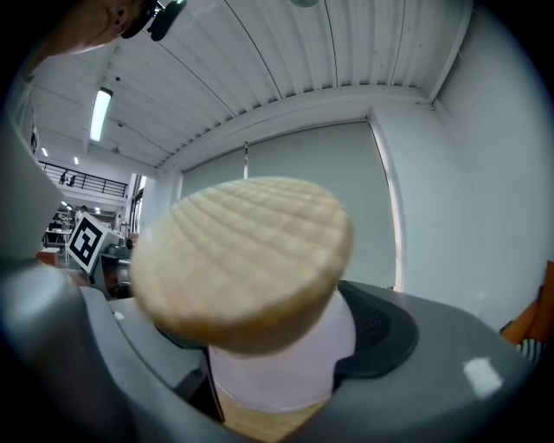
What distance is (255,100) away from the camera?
1396mm

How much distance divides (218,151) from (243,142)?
0.525 meters

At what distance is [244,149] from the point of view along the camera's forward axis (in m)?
1.865

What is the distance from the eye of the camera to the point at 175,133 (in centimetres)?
171.2

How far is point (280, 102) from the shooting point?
4.548 feet

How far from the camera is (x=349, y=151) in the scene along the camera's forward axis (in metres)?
1.297

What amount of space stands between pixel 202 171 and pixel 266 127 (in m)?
1.464

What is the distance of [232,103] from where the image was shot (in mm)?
1388

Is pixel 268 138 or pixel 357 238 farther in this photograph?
pixel 268 138

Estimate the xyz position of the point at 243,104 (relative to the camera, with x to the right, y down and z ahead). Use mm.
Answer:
(-493, -1564, 1428)

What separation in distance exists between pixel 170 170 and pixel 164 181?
326mm

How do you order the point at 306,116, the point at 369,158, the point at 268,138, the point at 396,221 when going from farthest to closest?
the point at 268,138 > the point at 306,116 > the point at 369,158 > the point at 396,221

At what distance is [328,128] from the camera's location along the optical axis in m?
1.419

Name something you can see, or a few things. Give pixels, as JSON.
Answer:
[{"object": "lid", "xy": [242, 260]}]

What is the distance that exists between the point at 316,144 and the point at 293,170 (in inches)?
17.87

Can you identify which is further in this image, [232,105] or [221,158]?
[221,158]

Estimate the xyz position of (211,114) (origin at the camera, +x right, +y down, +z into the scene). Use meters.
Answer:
(-1.020, -1.553, 1.529)

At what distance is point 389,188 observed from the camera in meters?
1.097
